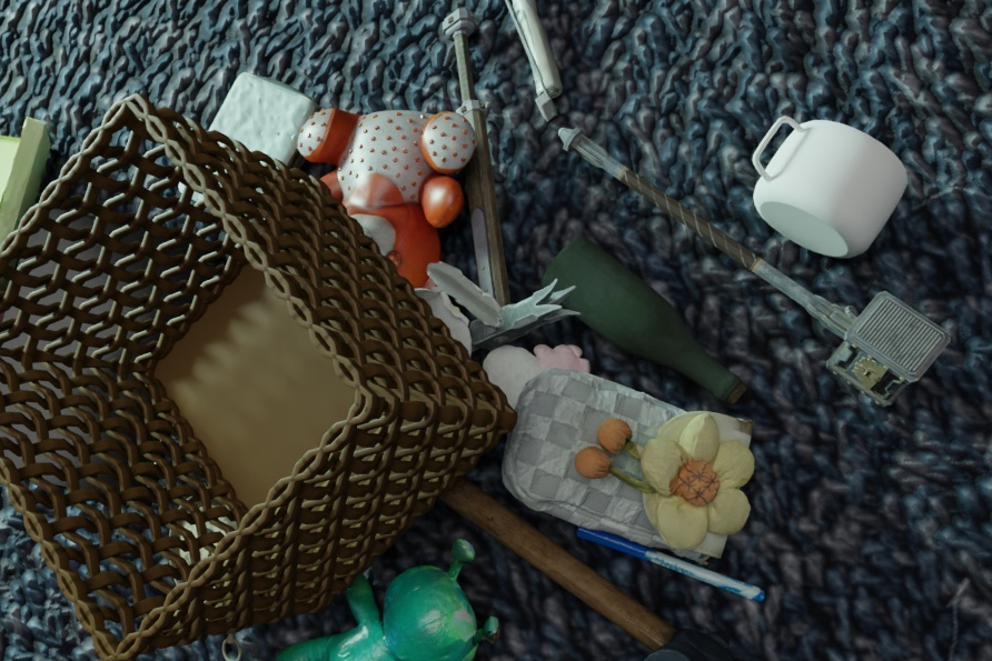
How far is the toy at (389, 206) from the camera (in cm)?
83.8
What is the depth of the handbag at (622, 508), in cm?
72.8
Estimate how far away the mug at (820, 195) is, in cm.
75.8
